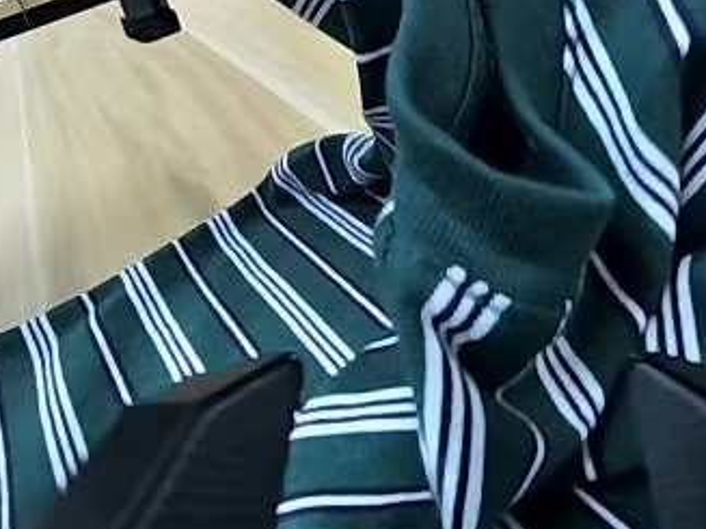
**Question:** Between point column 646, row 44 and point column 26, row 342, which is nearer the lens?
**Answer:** point column 646, row 44

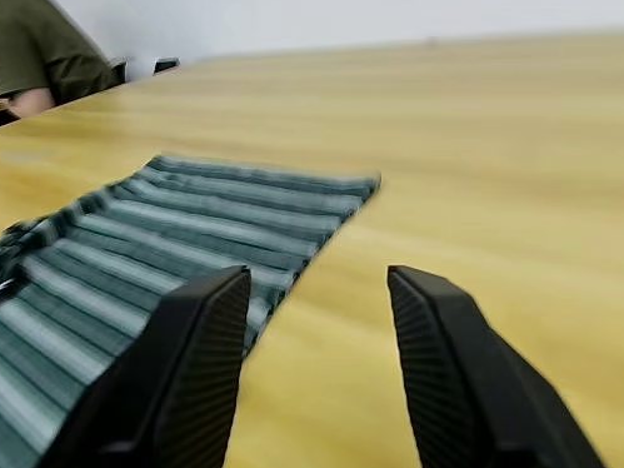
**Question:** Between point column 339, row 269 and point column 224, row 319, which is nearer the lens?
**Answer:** point column 224, row 319

